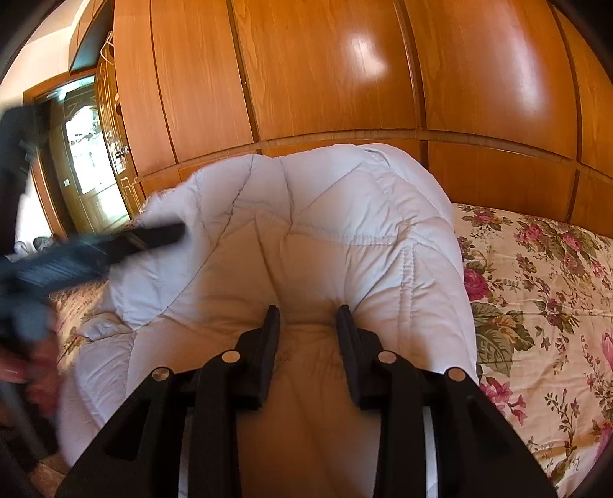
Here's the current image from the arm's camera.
Which is farther from the spot the photo was taken from, the spot at x=386, y=64 or the spot at x=232, y=259? Answer in a sentence.
Comparing the spot at x=232, y=259 and the spot at x=386, y=64, the more distant object is the spot at x=386, y=64.
Estimate the true distance between the spot at x=389, y=137 and the spot at x=210, y=194. Answer in a sentence.
A string stretched from the spot at x=389, y=137 to the spot at x=210, y=194 would measure 41 centimetres.
Between the spot at x=386, y=64 and the spot at x=296, y=170, what's the distance? Answer in a sentence.
Measured in 3D, the distance from the spot at x=386, y=64 to the spot at x=296, y=170 is 39 centimetres.
Could you figure out which of the spot at x=210, y=194 and the spot at x=185, y=302 is farther away? Answer in a sentence.
For the spot at x=210, y=194 versus the spot at x=185, y=302, the deeper object is the spot at x=210, y=194.
Farther one, the spot at x=389, y=137 or the spot at x=296, y=170? Answer in a sentence.
Comparing how far the spot at x=389, y=137 and the spot at x=296, y=170 are from the camera, the farther is the spot at x=389, y=137.
How far would I have to move to get from the spot at x=232, y=259 to the spot at x=336, y=281 in a straight line? Answer in a sentence.
The spot at x=232, y=259 and the spot at x=336, y=281 sit about 6 centimetres from each other.
Depth reading at the spot at x=336, y=281? Answer in a sentence.
From where the picture was taken, the spot at x=336, y=281 is about 13 centimetres away.
